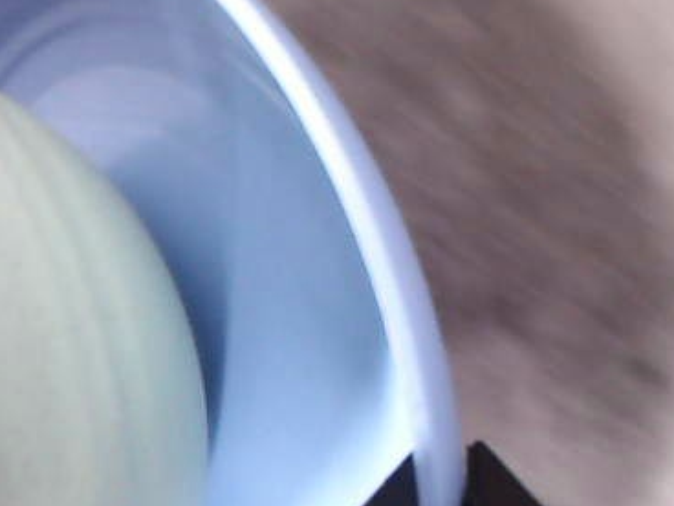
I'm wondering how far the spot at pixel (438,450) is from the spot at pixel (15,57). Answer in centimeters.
11.9 centimeters.
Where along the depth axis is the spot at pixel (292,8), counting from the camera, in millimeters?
155 millimeters.
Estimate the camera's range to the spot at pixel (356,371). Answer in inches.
5.2 inches.
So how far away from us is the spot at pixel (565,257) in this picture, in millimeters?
131 millimeters.
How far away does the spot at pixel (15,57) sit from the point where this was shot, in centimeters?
16.9 centimeters.
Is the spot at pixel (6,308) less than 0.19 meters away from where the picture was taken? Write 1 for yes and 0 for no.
1
